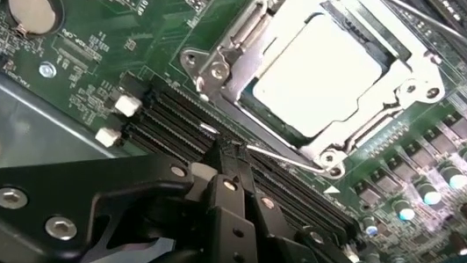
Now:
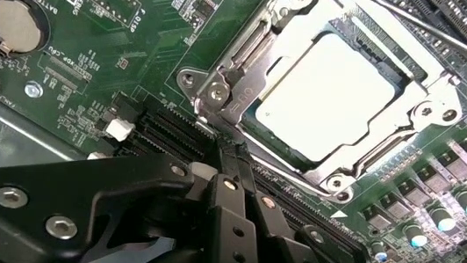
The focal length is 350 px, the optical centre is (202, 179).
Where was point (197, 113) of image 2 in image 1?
[199, 92]
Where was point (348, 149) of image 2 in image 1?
[339, 126]
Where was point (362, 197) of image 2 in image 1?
[354, 173]
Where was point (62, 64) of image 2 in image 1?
[74, 46]
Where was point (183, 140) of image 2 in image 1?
[186, 117]
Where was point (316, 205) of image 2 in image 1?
[310, 181]
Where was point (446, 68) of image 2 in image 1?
[429, 48]
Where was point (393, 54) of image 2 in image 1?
[380, 34]
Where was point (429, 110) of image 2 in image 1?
[414, 88]
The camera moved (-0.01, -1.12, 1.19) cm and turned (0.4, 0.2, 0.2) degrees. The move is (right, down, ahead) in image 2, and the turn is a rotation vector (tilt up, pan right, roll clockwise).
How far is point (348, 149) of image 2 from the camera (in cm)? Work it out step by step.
Same point in image 1: (339, 126)
Lens distortion: small
Corrected for the turn = (339, 126) rotated by (-0.4, -0.2, -0.2) degrees = (337, 128)
Shift in y = 128 - 149 = -21 px
Pixels from centre = 128 - 179 = -51 px
Depth = (focal length · move down - pixels from centre · move ahead) / shift = (350 · (-1.12) - (-51) · 1.19) / (-21) = (-392 - (-60.69)) / (-21) = -331.31 / (-21) = 15.8 cm
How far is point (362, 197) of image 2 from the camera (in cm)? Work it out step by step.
Same point in image 1: (354, 173)
Lens distortion: small
Corrected for the turn = (354, 173) rotated by (-0.4, -0.2, -0.2) degrees = (353, 175)
Shift in y = 175 - 197 = -22 px
Pixels from centre = 175 - 179 = -4 px
Depth = (focal length · move down - pixels from centre · move ahead) / shift = (350 · (-1.12) - (-4) · 1.19) / (-22) = (-392 - (-4.76)) / (-22) = -387.24 / (-22) = 17.6 cm
